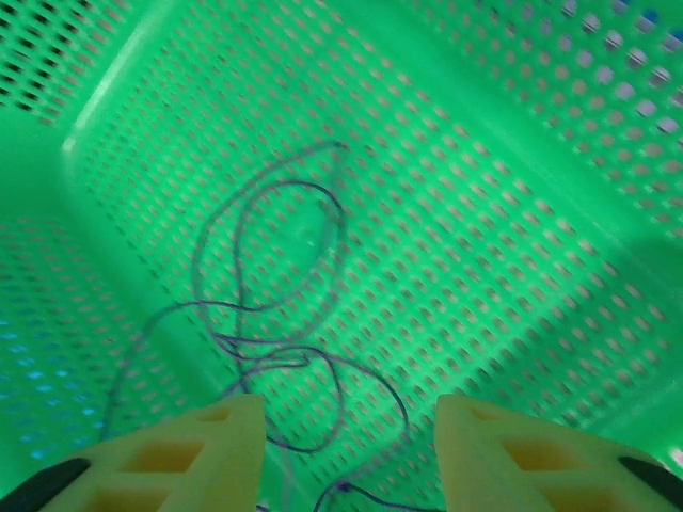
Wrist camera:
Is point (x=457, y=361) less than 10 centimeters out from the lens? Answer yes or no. no
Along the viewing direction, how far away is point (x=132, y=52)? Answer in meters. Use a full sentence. The camera sees point (x=132, y=52) at a depth of 0.230 meters.
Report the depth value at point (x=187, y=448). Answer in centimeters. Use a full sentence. Point (x=187, y=448) appears at a camera distance of 7.1 centimeters.
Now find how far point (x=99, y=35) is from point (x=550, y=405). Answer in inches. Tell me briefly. Straight-line distance, point (x=550, y=405) to point (x=99, y=35): 11.2 inches.
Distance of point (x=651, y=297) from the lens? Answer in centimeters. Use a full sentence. Point (x=651, y=297) lies at roughly 15.6 centimeters from the camera.
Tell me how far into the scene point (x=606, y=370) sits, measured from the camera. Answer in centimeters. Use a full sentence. Seen from the camera, point (x=606, y=370) lies at a depth of 16.4 centimeters.
